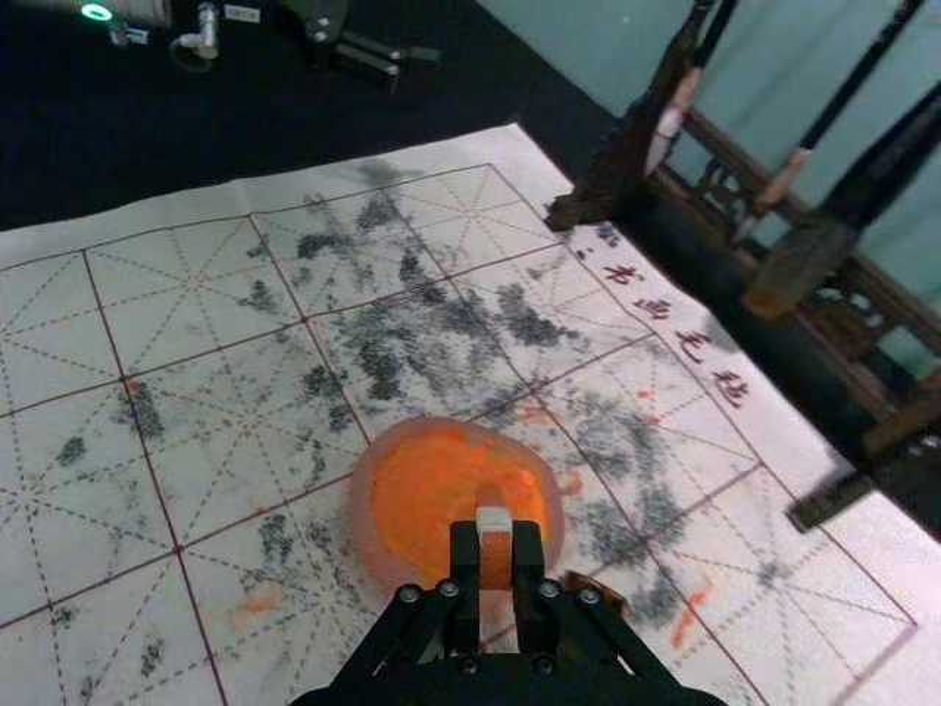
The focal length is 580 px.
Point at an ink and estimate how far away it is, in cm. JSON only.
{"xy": [419, 512], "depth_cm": 26.4}
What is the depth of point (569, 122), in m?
0.521
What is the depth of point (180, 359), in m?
0.309
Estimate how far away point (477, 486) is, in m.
0.277
